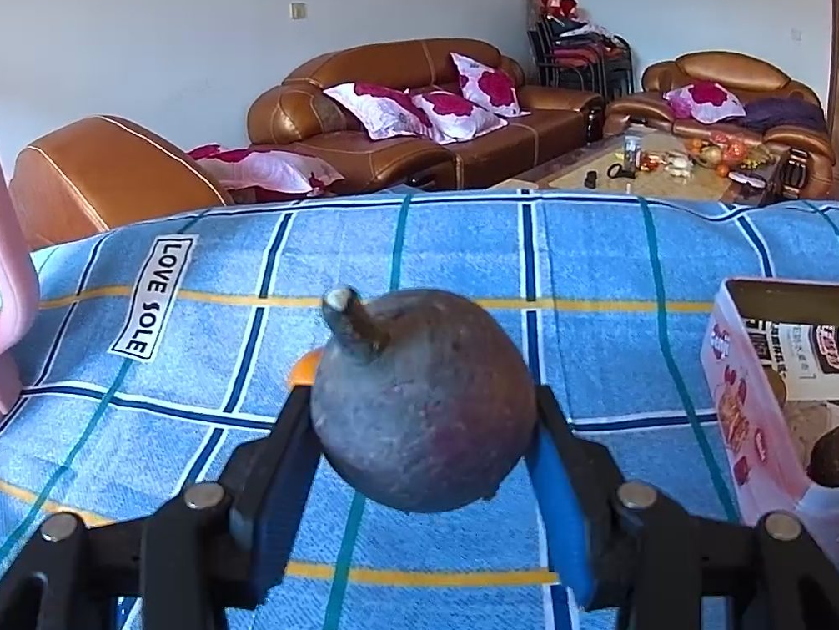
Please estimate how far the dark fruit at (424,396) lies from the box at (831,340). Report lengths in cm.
28.8 cm
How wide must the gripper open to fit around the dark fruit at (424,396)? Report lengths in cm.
4.4 cm
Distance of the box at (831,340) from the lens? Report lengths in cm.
23.2 cm
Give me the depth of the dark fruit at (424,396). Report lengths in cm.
8.8 cm
